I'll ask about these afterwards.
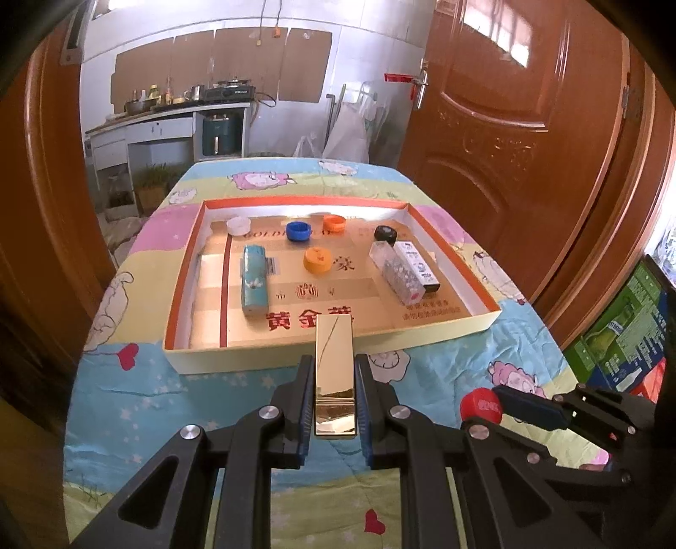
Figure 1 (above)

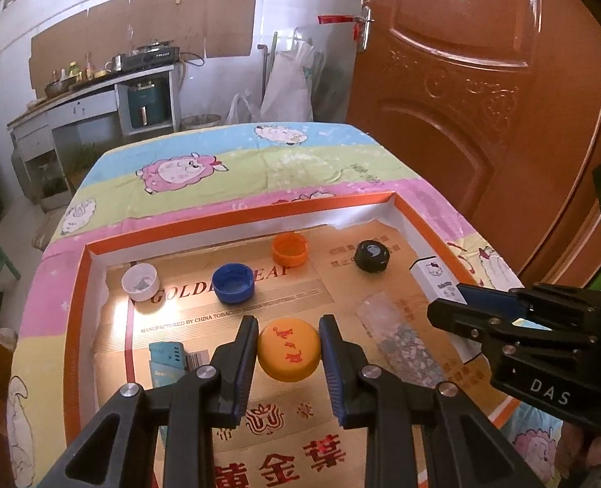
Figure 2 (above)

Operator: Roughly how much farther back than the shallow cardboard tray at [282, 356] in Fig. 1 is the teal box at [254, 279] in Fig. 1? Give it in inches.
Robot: 2.0 inches
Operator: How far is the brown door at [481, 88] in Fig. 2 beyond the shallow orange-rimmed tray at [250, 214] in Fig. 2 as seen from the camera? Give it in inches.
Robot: 7.5 inches
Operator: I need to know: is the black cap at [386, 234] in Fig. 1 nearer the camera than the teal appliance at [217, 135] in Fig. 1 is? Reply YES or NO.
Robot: YES
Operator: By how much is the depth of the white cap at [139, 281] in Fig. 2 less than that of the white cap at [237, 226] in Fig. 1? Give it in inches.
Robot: 4.8 inches
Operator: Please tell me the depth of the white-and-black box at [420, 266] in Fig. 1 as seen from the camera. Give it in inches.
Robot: 11.2 inches
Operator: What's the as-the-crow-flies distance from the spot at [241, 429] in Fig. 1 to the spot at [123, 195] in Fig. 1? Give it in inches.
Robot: 84.2 inches
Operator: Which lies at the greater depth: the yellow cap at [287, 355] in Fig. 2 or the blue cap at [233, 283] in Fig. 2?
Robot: the blue cap
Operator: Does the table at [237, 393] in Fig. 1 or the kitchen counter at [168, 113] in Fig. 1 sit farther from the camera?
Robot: the kitchen counter
